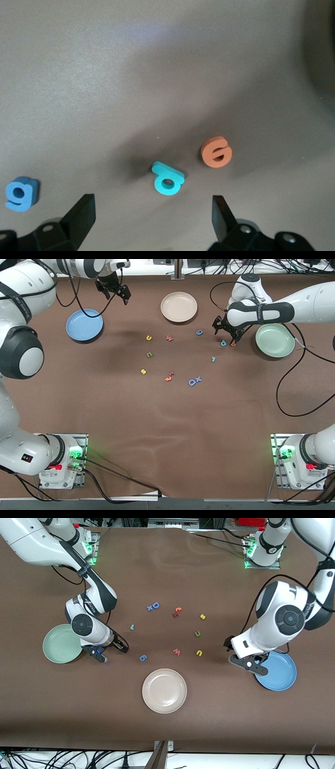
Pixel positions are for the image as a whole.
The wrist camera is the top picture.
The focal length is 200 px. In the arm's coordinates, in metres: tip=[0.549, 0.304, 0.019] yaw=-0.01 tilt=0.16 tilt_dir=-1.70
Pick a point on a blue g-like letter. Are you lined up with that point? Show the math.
Blue g-like letter: at (21, 193)
Where the gripper would land: (156, 186)
Offset right in the picture: about -0.128 m
Offset up in the picture: about -0.009 m
Picture right, in the arm's axes = (cos(yaw), sin(yaw)) = (cos(-0.01), sin(-0.01)) = (1.000, -0.010)
Picture up, in the arm's axes = (-sin(yaw), cos(yaw)) = (0.010, 1.000)
Move = offset right * picture right + offset up * picture up = -0.128 * (1.000, -0.010) + (-0.009) * (0.010, 1.000) = (-0.128, -0.008) m
New position = tip + move = (0.549, 0.304) + (-0.128, -0.008) = (0.421, 0.296) m
Distance to move = sqrt((-0.128)^2 + (-0.008)^2) = 0.128 m
Lined up (within 0.02 m)? 0.128 >= 0.02, so no
